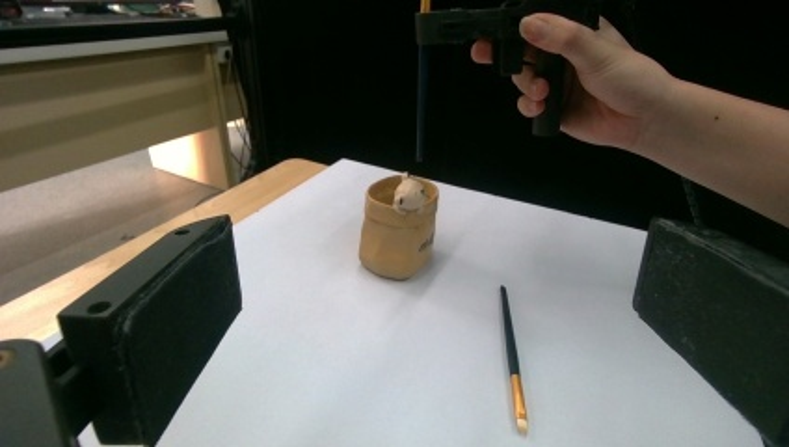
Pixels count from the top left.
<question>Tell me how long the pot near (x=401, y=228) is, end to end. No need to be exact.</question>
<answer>10 cm</answer>
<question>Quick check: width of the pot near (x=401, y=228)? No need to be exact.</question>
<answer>7 cm</answer>
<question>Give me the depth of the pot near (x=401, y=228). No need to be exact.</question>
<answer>37 cm</answer>
